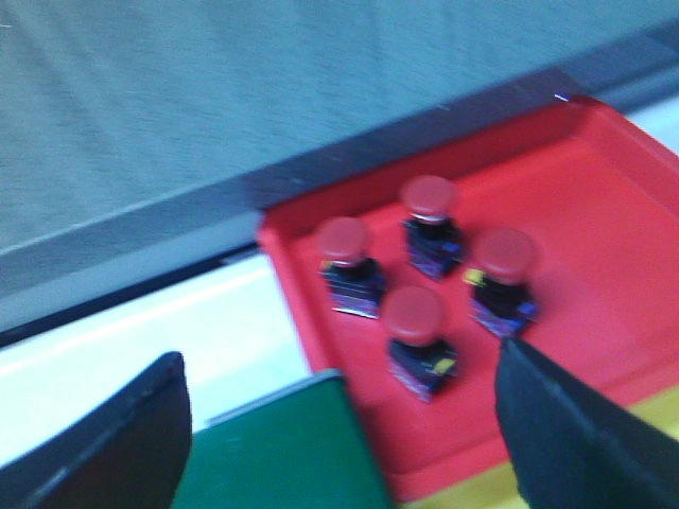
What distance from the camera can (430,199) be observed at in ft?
1.175

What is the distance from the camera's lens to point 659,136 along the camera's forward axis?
1.485 feet

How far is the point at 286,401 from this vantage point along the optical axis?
28.2cm

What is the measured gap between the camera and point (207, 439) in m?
0.274

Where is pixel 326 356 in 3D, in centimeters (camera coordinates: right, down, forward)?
(-1.1, 7.6, 35.0)

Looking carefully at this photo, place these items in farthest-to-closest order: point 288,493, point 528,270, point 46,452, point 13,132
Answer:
point 13,132 > point 528,270 > point 288,493 > point 46,452

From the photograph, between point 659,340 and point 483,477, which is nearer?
point 483,477

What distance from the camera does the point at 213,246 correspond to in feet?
1.427

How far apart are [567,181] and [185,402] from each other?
0.417m

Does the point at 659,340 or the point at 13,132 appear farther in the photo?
the point at 13,132

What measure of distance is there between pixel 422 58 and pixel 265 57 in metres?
0.152

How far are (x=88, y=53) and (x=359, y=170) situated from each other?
354mm

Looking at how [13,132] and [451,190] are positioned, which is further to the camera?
[13,132]

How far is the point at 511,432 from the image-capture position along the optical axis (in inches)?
4.23

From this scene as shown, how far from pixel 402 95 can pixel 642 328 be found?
0.242 meters

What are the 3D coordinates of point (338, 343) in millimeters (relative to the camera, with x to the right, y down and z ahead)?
(-3, 73, 381)

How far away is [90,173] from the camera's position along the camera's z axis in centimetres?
41.1

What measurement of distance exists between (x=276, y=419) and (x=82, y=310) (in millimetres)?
250

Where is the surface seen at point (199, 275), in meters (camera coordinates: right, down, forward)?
(-0.124, 0.027, 0.450)

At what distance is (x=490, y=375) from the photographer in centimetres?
34.4

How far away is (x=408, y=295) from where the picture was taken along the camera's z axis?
0.307 metres

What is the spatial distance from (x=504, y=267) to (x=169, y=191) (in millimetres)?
240

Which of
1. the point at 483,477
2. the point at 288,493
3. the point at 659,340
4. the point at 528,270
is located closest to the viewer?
the point at 288,493
